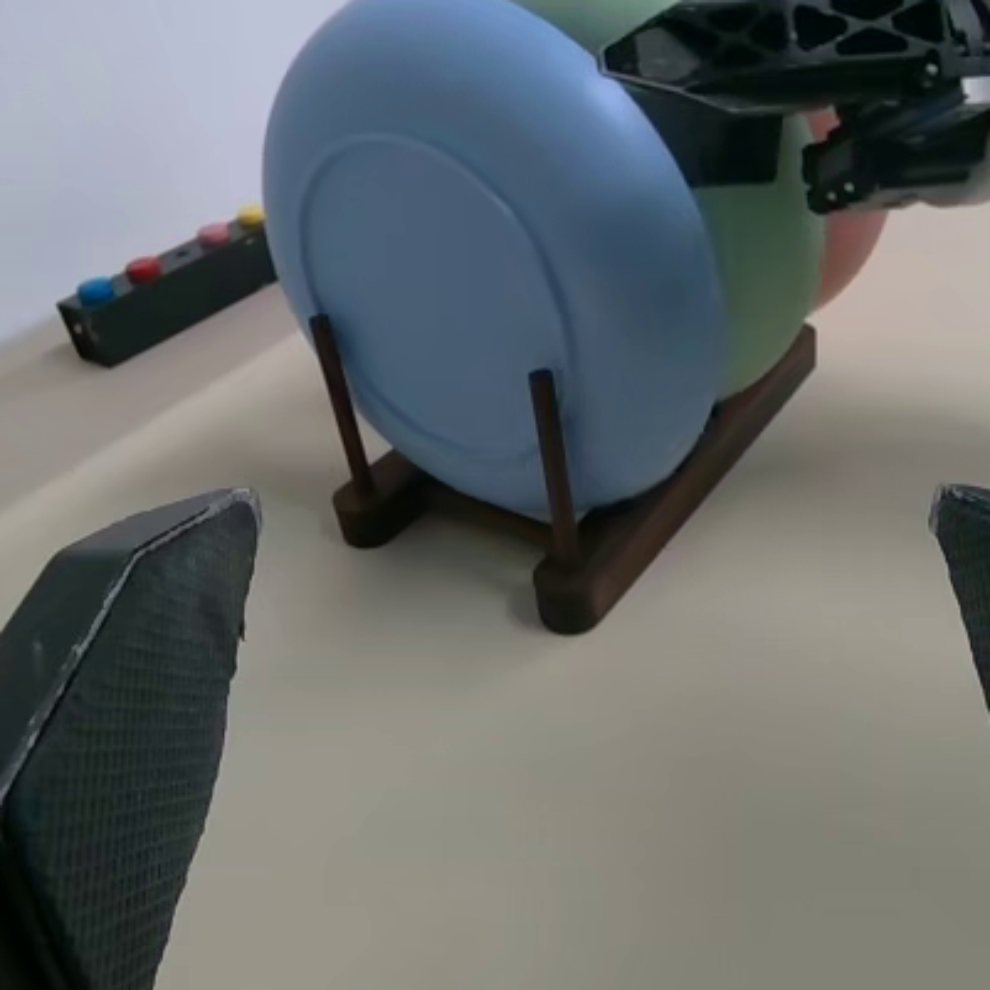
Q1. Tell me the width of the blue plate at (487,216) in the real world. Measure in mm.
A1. about 181 millimeters

